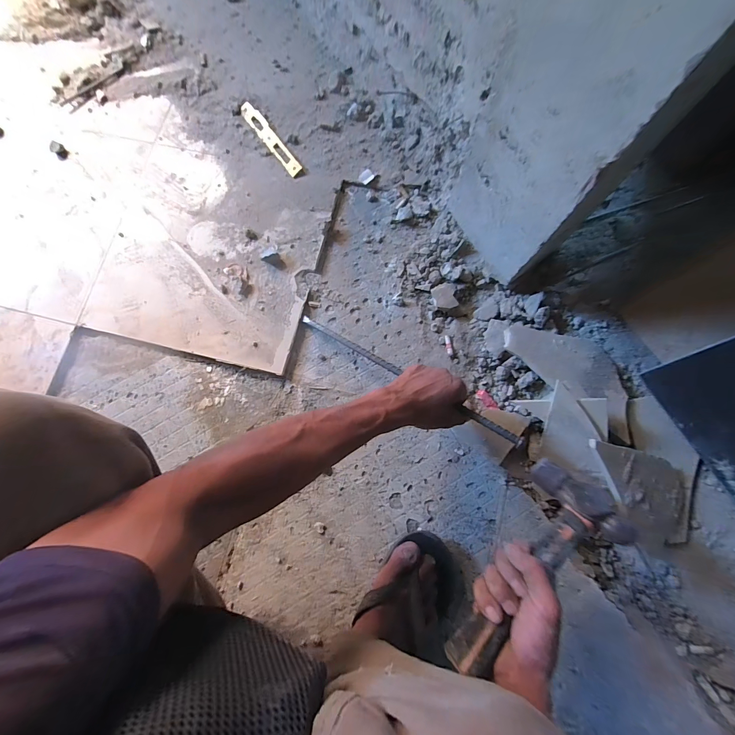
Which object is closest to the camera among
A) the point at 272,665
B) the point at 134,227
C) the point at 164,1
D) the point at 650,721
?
the point at 272,665

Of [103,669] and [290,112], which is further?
[290,112]

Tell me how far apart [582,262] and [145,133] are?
2.869ft

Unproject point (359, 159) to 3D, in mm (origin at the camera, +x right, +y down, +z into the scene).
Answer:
(-16, -402, 632)

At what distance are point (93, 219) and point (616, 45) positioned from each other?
813 millimetres

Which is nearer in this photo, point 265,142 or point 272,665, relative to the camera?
point 272,665

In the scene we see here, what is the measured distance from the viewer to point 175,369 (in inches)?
22.53

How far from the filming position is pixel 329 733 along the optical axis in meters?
0.154

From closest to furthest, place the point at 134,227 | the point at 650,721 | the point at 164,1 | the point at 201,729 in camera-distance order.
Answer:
the point at 201,729 < the point at 650,721 < the point at 134,227 < the point at 164,1

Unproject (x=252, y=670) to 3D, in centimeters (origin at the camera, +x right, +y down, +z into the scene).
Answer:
(-6.7, 17.7, 19.1)

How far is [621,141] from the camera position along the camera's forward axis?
0.299 m

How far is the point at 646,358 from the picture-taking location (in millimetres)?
555

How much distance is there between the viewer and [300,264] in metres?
0.590

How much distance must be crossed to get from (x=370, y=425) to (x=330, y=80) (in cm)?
71.4

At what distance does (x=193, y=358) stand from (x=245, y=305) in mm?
129

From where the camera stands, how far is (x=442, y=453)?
531mm

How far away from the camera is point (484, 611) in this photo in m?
0.331

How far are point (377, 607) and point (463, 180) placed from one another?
0.642 meters

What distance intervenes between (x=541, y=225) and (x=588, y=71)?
0.544 feet

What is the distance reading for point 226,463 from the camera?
272 mm

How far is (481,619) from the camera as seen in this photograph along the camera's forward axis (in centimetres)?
33.3

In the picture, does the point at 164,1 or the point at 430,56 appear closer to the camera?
the point at 430,56

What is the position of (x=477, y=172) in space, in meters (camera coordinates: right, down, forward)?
(0.162, -0.288, 0.481)
